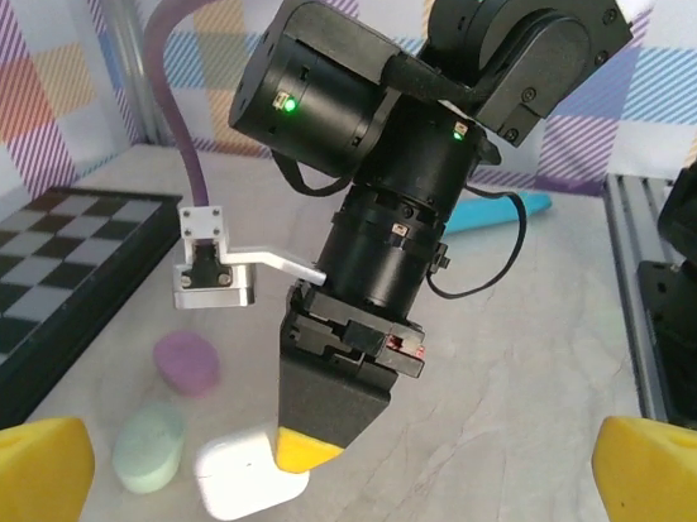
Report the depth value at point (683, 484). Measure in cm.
7.1 centimetres
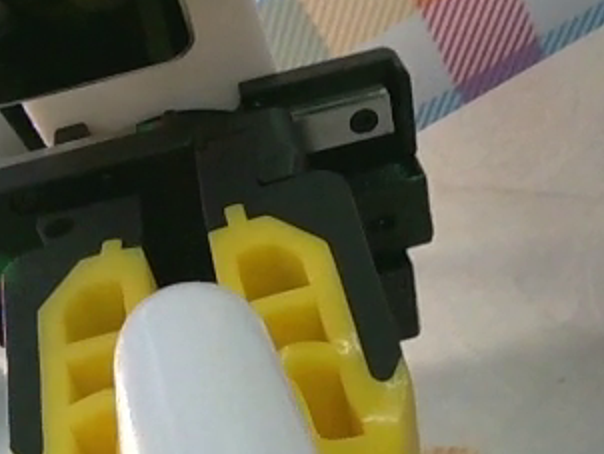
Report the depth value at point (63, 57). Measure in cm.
12.4 centimetres
